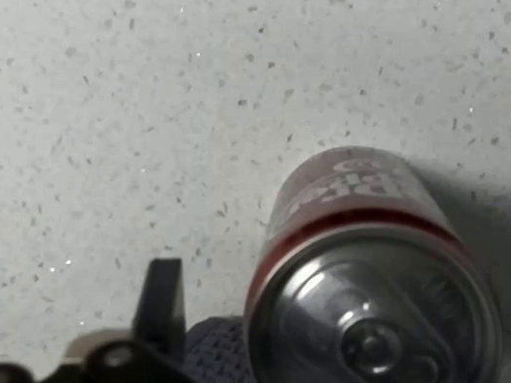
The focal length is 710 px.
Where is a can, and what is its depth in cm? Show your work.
Pixel: (370, 313)
Edge pixels: (247, 300), (487, 281)
Apparent size = √((487 − 247)² + (300 − 281)²) = 241 px
Actual size ≈ 5.4 cm
Distance from the camera = focal length × actual size ÷ apparent size = 710 × 5.4 ÷ 241 = 15.9 cm
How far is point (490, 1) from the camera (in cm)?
24.4
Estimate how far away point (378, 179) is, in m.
0.198
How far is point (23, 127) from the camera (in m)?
0.267
